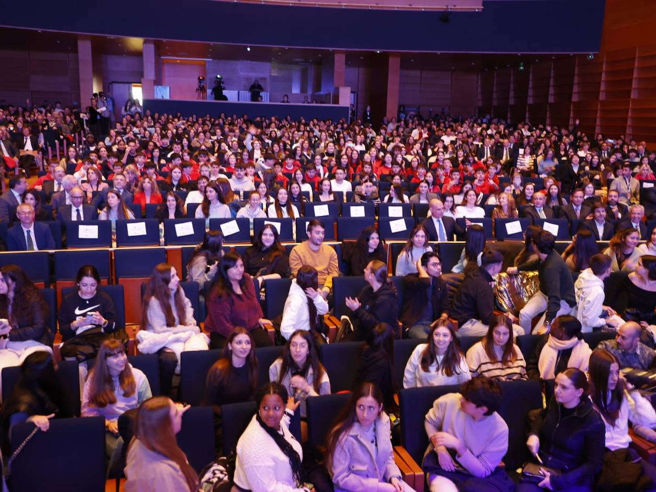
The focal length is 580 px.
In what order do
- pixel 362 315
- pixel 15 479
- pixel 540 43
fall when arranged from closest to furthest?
pixel 15 479 < pixel 362 315 < pixel 540 43

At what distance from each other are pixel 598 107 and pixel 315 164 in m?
11.0

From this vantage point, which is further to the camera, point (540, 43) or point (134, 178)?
point (540, 43)

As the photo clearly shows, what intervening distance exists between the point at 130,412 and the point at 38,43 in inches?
766

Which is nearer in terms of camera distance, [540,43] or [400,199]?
[400,199]

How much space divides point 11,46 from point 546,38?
57.5ft

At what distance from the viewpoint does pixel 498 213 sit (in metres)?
7.05

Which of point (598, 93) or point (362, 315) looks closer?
point (362, 315)

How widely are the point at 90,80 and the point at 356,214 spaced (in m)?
13.4

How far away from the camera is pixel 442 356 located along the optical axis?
3572 millimetres

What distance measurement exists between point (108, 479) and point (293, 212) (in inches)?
169

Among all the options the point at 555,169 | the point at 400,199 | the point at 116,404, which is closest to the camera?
the point at 116,404

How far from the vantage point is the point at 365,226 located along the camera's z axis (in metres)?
6.35

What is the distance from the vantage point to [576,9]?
16384 millimetres

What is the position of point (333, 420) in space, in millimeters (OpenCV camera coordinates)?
(31, 955, 3160)

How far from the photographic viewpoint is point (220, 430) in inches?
129

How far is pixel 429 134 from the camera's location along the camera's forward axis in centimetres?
1521

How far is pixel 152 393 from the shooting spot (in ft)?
11.4

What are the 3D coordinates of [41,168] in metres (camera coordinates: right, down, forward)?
(-6.18, -1.68, 12.44)

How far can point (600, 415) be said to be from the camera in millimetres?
3182

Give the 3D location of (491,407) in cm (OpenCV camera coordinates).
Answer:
(84, 83, 297)

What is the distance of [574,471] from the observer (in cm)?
299

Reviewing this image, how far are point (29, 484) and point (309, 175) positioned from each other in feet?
22.6
